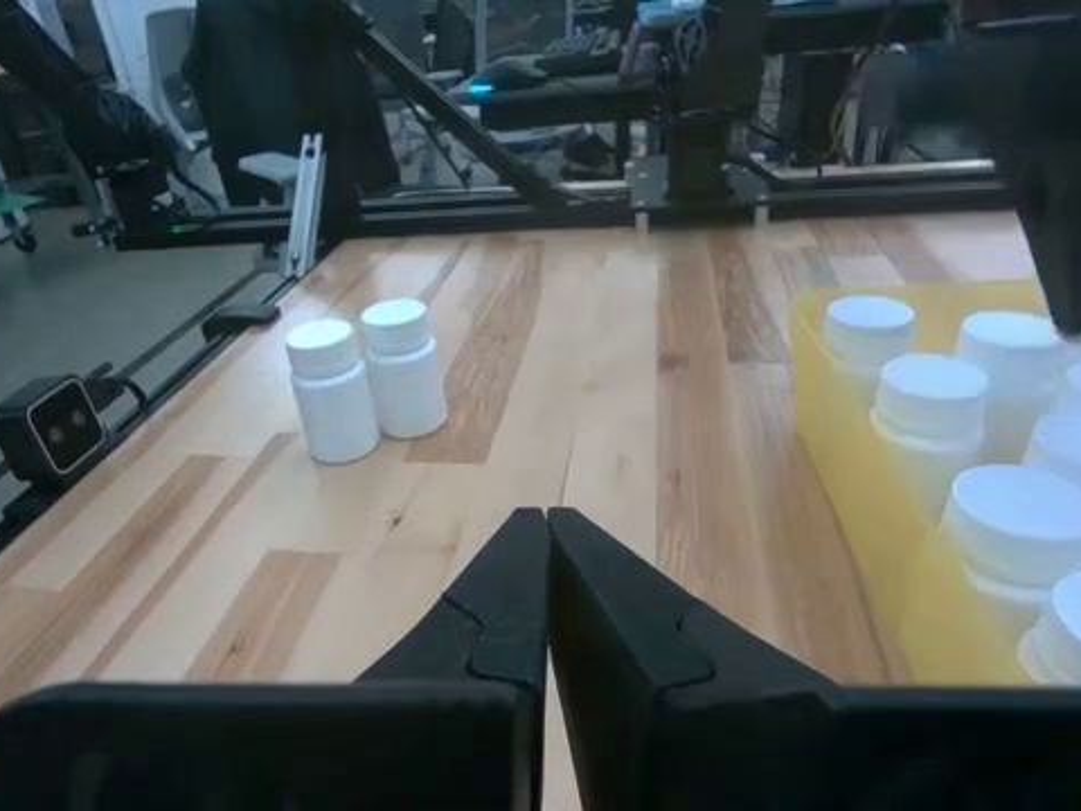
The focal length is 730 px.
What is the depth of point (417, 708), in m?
0.035
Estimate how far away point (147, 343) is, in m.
2.606
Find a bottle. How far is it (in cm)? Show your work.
Pixel: (329, 370)
Edges: (315, 320), (350, 460)
Span in the image = √((350 − 315)² + (460 − 320)²) = 144 px
Actual span ≈ 7.8 cm
Distance from the camera = focal length × actual span / span in the image = 730 × 7.8 / 144 = 39.5 cm
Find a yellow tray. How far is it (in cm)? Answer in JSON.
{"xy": [910, 566], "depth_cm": 23.3}
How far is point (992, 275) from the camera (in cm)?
52.4
